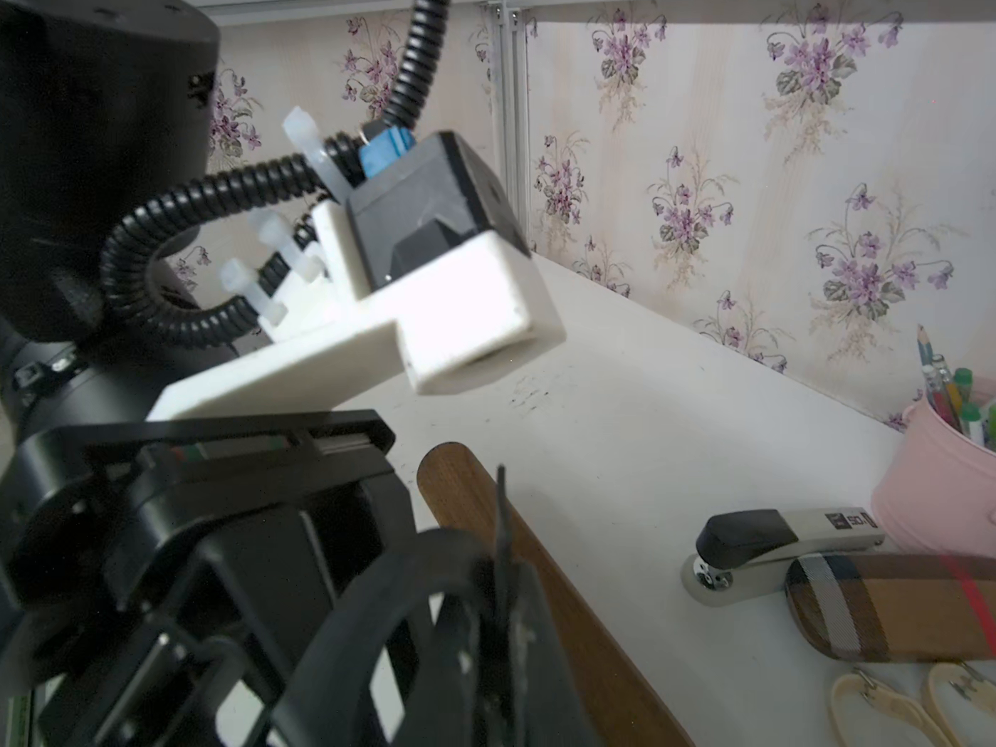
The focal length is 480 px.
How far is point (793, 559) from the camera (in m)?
0.36
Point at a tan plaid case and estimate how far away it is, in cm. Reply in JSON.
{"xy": [875, 606], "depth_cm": 32.0}
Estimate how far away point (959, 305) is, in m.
0.45
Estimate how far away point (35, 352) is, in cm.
12.9
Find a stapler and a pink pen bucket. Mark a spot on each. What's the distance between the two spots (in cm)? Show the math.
Stapler: at (751, 543), depth ≈ 33.7 cm
Pink pen bucket: at (955, 499), depth ≈ 34.2 cm
Gap in the image plane ≈ 15.2 cm
Depth gap = 34.2 - 33.7 = 0.5 cm
Total distance = √(gap in the image plane² + depth gap²) = √(15.2² + 0.5²) = 15.2 cm
